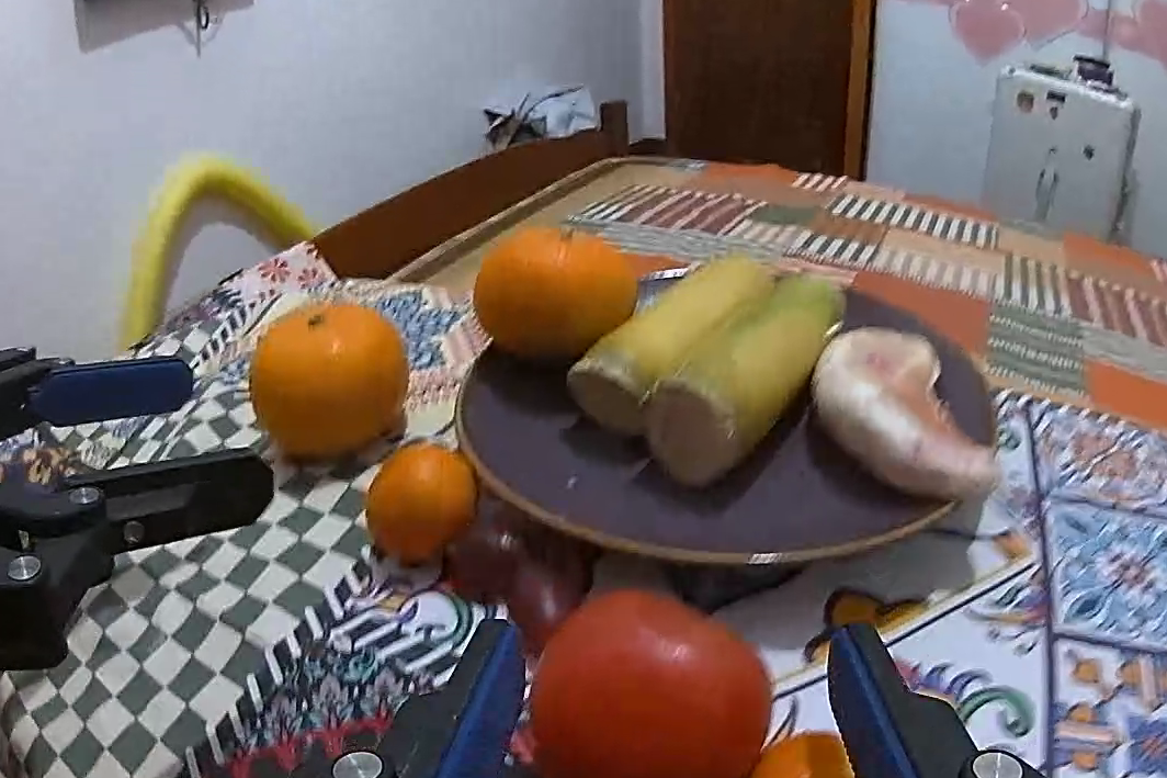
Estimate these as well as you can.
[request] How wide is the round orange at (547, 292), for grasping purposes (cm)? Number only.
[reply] 6.2
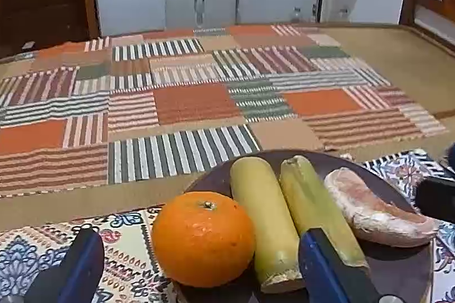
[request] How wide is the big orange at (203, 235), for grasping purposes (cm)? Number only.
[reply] 6.0
